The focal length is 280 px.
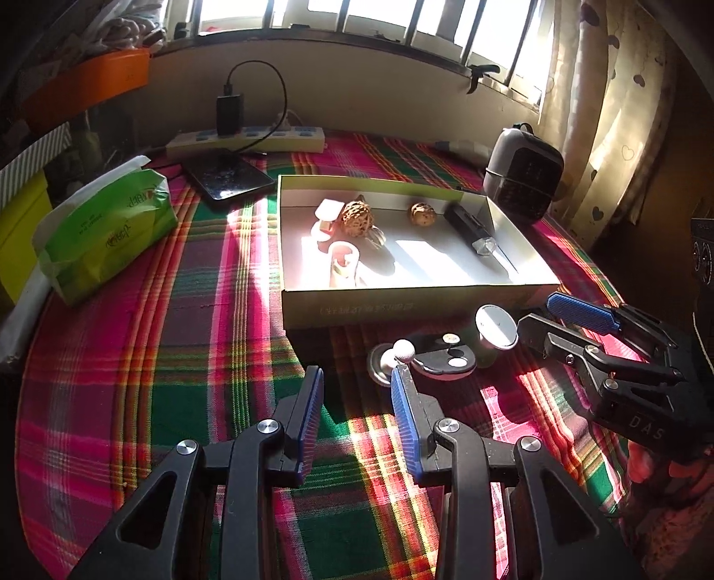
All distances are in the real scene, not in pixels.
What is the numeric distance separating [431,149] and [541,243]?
32.3cm

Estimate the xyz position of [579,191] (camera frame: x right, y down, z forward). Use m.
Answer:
(0.720, -0.364, 0.618)

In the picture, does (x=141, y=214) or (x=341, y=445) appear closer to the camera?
(x=341, y=445)

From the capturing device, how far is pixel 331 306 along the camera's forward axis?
0.512ft

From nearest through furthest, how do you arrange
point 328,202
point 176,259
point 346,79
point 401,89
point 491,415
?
point 491,415 → point 176,259 → point 328,202 → point 346,79 → point 401,89

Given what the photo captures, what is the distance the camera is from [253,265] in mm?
199

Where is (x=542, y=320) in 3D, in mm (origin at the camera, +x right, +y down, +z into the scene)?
(102, 9, 126)

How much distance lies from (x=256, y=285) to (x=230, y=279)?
2.1 cm

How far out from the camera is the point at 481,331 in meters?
0.156

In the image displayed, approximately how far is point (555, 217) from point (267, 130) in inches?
23.11

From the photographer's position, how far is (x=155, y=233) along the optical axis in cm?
18.4

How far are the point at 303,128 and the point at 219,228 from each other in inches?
11.15

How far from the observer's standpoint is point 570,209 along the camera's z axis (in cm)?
68.2

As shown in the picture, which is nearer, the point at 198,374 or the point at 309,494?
the point at 309,494

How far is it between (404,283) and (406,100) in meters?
0.479

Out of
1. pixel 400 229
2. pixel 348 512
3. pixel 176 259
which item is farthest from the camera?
pixel 400 229

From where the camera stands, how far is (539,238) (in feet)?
1.126

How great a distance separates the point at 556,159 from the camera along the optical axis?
0.267 meters

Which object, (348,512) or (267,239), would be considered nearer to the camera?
(348,512)

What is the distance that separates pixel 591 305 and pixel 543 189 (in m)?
0.252

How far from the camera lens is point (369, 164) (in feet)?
1.238

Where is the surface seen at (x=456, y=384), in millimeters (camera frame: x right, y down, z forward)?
(65, 52, 165)

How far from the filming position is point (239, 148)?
0.338 metres
